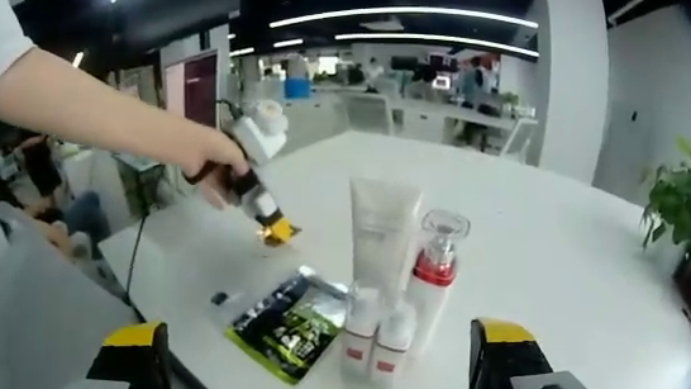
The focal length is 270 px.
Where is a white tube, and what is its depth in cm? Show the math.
Pixel: (384, 233)
Edges: (385, 181), (385, 309)
Size in the image = 309 - 181 = 128 px
True size ≈ 10.1 cm
Depth = focal length * true size / size in the image = 270 * 10.1 / 128 = 21.3 cm
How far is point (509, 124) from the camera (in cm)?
206.4
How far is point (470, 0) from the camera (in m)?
2.807
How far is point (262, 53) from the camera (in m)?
4.617
